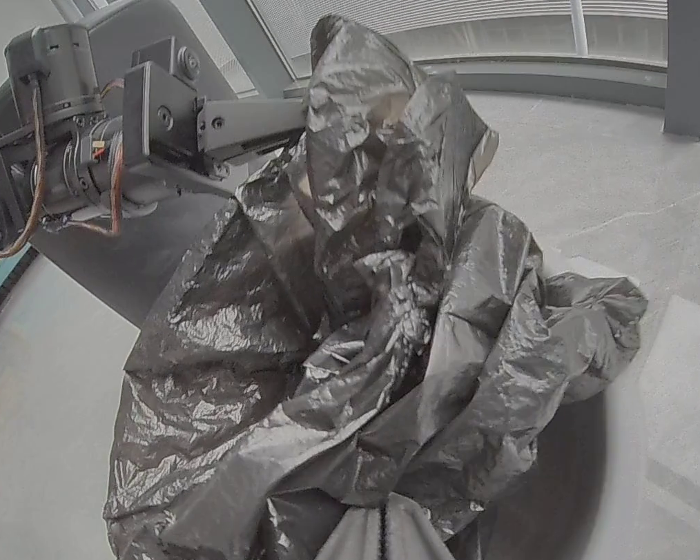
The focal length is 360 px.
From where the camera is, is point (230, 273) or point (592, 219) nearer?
point (230, 273)

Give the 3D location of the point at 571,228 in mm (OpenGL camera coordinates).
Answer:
(279, 70, -403)

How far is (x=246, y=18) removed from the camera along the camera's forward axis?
1256 mm

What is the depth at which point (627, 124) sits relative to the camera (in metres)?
0.480

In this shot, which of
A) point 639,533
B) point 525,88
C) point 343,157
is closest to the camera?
point 343,157

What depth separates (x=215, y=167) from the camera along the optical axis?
18.3 cm

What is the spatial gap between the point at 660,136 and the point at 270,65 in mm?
1396

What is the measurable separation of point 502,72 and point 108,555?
117.8 centimetres

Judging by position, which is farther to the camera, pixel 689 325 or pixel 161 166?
pixel 689 325

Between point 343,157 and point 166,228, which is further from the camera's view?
point 166,228

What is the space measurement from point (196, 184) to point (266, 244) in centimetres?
6.3

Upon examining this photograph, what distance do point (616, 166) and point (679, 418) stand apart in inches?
14.74

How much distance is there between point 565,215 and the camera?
42.0 cm

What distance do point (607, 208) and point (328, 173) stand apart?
0.440 metres

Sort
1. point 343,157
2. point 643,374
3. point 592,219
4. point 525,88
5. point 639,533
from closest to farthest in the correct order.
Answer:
point 343,157 → point 639,533 → point 643,374 → point 592,219 → point 525,88

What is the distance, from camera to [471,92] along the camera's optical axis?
2.534ft

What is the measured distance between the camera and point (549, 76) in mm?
608

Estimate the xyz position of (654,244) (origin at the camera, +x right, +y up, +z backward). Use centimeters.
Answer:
(35.2, 4.8, -33.1)

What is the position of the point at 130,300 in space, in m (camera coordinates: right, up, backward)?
(-0.254, -0.019, -0.379)

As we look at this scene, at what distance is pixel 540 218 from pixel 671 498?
358mm

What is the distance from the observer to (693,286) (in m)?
0.280

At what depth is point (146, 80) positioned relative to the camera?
0.138 metres

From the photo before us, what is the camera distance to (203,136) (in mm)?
171
